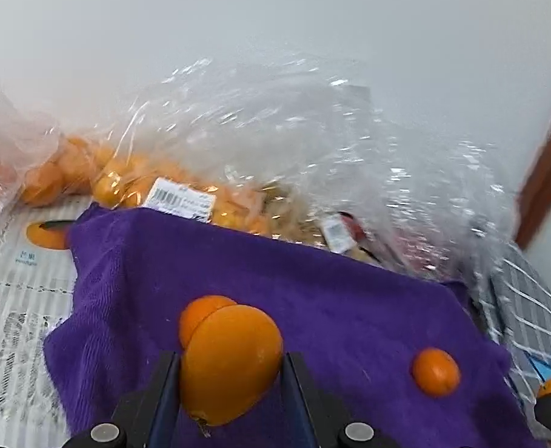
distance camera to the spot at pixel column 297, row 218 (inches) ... 14.3
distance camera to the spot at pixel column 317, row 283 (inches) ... 12.5
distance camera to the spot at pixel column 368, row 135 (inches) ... 15.9
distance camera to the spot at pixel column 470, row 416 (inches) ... 10.2
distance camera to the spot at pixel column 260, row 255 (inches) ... 11.7
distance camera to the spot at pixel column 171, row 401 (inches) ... 3.6
